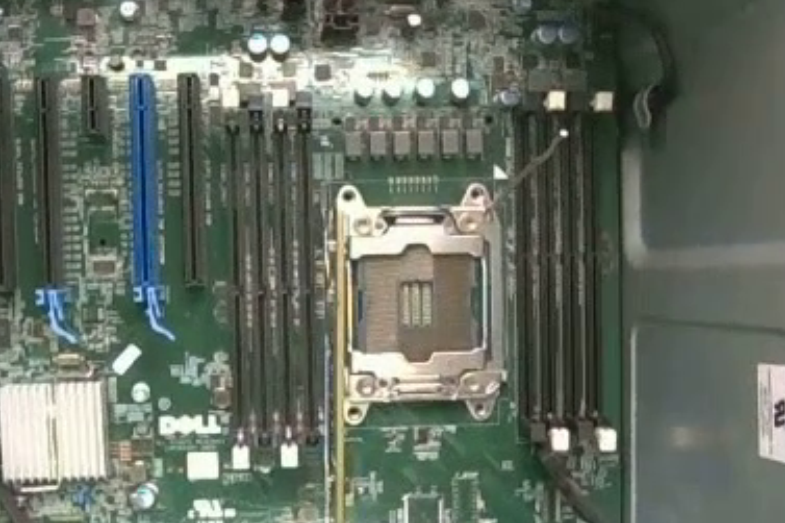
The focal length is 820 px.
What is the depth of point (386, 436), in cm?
36.2
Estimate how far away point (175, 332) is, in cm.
35.8
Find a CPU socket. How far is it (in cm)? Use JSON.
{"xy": [421, 267], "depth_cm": 35.7}
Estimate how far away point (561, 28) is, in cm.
35.6
